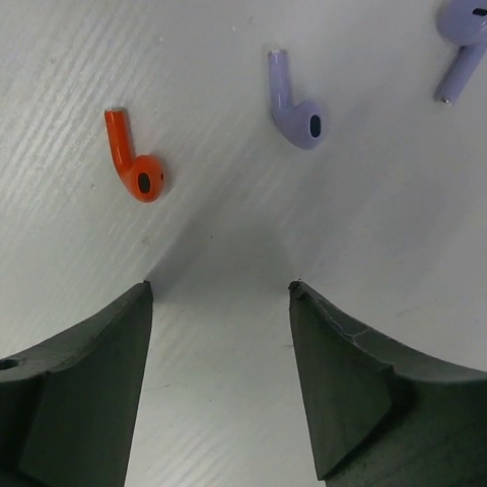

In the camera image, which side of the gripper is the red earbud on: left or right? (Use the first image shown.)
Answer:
Left
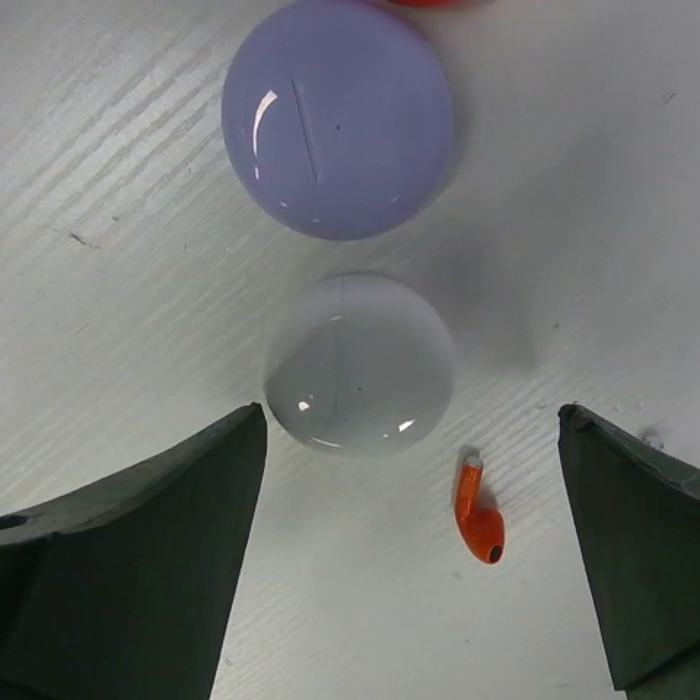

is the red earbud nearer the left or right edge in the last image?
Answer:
Right
